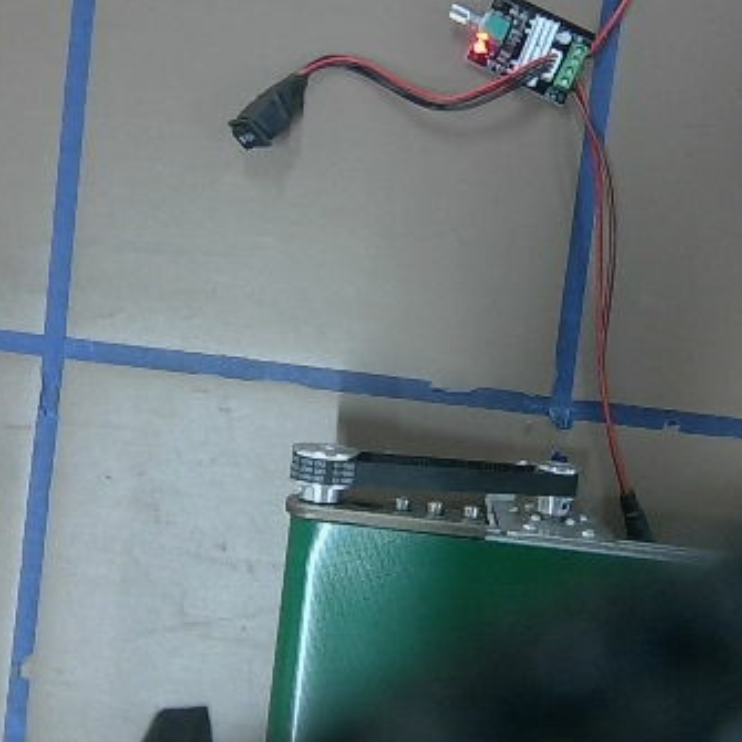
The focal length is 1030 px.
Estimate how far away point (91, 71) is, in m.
0.468
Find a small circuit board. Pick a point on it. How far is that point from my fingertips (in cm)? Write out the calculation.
Where the fingertips would meet: at (517, 724), depth ≈ 16.0 cm
Small circuit board: at (517, 32), depth ≈ 46.2 cm
Forward = object depth - fingertip depth = 46.2 - 16.0 = 30.2 cm
Right of the fingertips ≈ 2.3 cm
Down from the fingertips ≈ -20.3 cm
Distance = √(forward² + right² + down²) = √(30.2² + 2.3² + (-20.3)²) = 36.5 cm
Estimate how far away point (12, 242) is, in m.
0.473
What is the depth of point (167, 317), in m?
0.477
